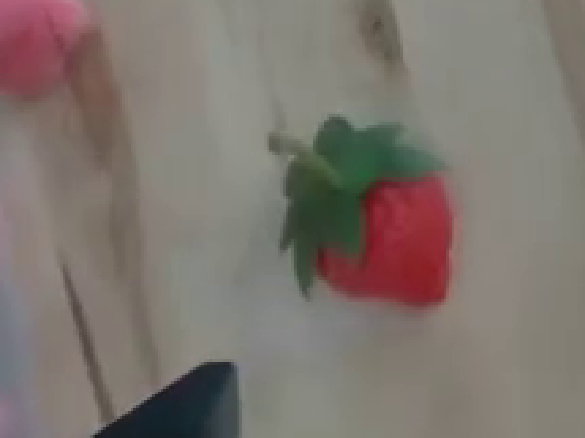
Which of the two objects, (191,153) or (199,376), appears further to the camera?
(191,153)

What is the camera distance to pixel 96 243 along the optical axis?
204 mm

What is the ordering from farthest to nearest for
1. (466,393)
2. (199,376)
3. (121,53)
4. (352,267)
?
(121,53) → (466,393) → (352,267) → (199,376)

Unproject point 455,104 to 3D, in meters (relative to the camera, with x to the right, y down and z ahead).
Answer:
(0.036, -0.025, 0.192)

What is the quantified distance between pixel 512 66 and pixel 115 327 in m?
0.105

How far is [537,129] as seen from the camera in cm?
18.8

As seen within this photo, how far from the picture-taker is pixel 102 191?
0.205m

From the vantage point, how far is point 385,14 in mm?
197

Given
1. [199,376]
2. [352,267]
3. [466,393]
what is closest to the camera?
[199,376]

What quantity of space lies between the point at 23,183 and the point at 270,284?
62 millimetres

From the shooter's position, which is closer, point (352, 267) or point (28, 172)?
point (352, 267)

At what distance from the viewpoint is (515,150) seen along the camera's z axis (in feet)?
0.619

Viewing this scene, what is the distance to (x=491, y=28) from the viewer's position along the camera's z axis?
0.192 metres

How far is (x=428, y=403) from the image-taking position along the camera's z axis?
0.187 metres

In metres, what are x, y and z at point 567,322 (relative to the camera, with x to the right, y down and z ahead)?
(0.058, 0.022, 0.183)

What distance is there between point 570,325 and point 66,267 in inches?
4.40

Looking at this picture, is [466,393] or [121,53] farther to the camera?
[121,53]

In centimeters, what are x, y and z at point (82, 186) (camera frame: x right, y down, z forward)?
(-4.7, -0.7, 20.6)

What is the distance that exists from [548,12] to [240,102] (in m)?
0.070

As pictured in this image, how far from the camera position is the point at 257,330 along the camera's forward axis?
0.196 m

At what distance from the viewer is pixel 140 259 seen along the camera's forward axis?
20.2 centimetres

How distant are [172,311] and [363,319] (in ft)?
0.139

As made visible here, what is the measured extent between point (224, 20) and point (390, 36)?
0.124 ft
